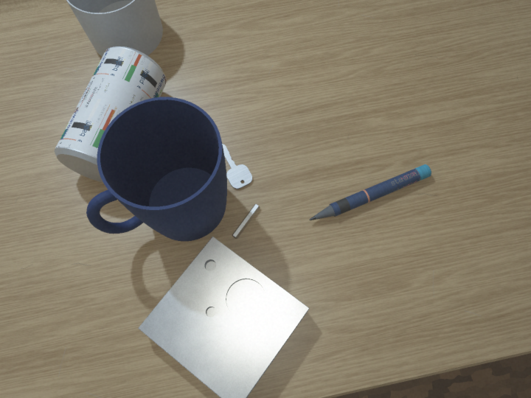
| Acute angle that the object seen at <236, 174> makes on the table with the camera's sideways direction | 62 deg |
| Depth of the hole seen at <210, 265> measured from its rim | 0.3 inches |
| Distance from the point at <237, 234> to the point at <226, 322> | 3.4 inches |
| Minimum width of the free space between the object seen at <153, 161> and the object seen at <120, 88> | 0.7 inches |
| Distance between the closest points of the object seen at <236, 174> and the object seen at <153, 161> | 0.3 inches |
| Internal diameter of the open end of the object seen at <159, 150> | 3.5 inches |
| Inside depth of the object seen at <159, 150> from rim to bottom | 4.5 inches |
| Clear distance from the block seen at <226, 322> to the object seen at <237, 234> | 0.6 inches |
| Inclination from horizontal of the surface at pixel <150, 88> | 67 deg |
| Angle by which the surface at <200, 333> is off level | 0 deg |
